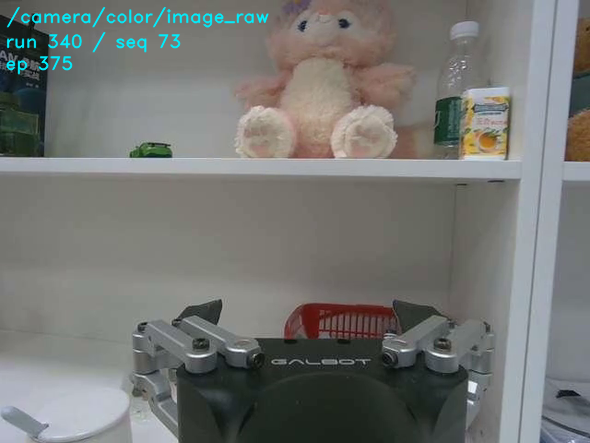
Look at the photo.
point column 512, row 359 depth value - 369 mm.
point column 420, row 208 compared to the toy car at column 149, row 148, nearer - The toy car at column 149, row 148.
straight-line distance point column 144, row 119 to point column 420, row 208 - 526 mm.
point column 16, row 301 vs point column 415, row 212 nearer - Point column 415, row 212.
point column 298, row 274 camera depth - 649 mm.
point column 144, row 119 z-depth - 677 mm.
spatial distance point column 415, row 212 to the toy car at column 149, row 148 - 422 mm.
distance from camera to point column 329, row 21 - 480 mm.
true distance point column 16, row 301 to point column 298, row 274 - 620 mm.
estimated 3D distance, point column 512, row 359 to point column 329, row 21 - 461 mm.
